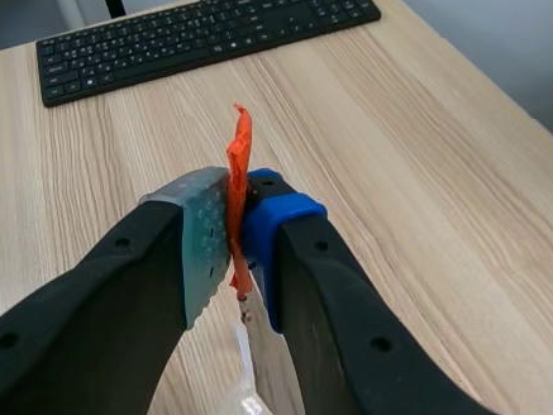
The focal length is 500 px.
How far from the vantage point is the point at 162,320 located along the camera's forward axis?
3.88 inches

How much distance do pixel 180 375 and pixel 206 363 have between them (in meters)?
0.02

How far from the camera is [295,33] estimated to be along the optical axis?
1.964 ft

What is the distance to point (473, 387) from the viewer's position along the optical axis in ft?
1.16

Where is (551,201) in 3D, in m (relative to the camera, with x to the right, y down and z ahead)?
(0.249, -0.005, 0.442)

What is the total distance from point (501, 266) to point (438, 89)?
224 millimetres

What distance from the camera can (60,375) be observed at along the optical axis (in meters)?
0.07

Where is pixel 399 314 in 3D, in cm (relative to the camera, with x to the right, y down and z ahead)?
(9.6, 8.3, 39.1)

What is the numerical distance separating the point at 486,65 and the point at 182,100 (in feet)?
1.66

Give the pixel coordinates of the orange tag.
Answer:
[241,147]

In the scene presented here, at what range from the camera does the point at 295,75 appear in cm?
56.8

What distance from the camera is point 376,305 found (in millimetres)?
75

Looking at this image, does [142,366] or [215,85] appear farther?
[215,85]

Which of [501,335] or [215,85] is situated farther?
[215,85]

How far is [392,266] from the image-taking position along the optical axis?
1.364ft

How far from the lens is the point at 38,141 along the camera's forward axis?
53.0cm

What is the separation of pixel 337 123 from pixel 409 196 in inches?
4.56

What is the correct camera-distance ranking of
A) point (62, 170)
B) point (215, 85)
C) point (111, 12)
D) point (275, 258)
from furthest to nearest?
1. point (111, 12)
2. point (215, 85)
3. point (62, 170)
4. point (275, 258)
